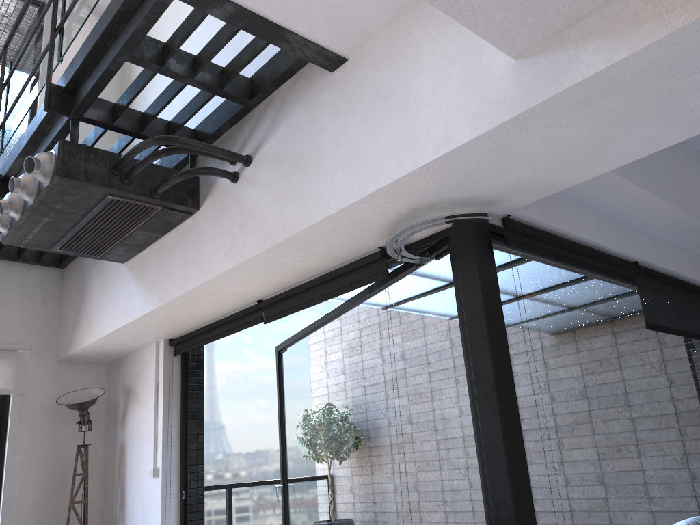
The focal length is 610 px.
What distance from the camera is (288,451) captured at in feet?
14.3

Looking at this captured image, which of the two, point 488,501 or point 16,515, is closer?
point 488,501

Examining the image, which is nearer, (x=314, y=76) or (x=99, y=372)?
(x=314, y=76)

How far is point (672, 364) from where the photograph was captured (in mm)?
3598

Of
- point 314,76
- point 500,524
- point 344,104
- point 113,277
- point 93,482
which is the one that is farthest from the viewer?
point 93,482

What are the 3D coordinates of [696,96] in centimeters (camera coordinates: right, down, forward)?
(101, -51, 176)

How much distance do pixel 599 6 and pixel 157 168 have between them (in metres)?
2.25

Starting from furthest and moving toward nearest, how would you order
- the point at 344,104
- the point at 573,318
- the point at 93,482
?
the point at 93,482
the point at 573,318
the point at 344,104

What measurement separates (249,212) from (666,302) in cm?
245

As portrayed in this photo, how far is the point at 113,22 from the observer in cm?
247

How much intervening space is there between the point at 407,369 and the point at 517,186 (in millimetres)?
1089

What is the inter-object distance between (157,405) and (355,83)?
2767 mm

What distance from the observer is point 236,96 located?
2846mm

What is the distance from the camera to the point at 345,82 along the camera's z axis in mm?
2431

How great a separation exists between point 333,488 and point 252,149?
80.2 inches

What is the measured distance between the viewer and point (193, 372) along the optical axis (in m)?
4.31

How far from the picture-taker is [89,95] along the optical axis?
2.75 metres

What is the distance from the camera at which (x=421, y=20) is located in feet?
7.05

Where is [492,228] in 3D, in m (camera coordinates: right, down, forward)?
(0.61, -0.18, 2.59)

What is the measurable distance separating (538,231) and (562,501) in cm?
112

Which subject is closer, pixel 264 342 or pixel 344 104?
pixel 344 104

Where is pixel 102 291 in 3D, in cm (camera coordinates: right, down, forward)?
(-169, 13, 414)

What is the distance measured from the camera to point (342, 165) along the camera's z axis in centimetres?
236
